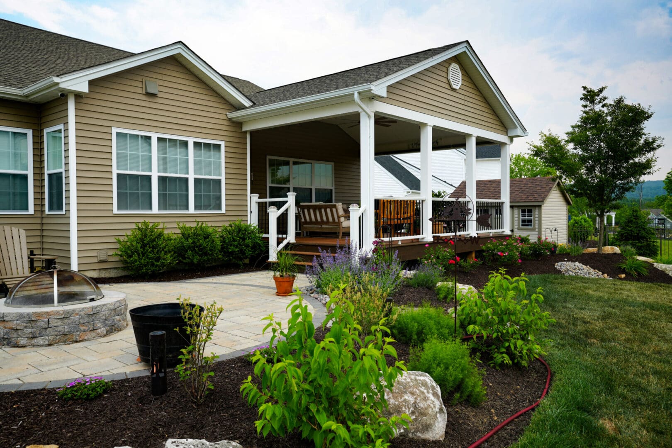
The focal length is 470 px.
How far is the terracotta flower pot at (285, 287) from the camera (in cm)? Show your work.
Edge pixels: (273, 278), (295, 278)
Real span ≈ 31.1 cm
Span in pixels = 295 - 273 = 22 px
Distance = focal length * real span / span in pixels = 470 * 31.1 / 22 = 664.4 cm
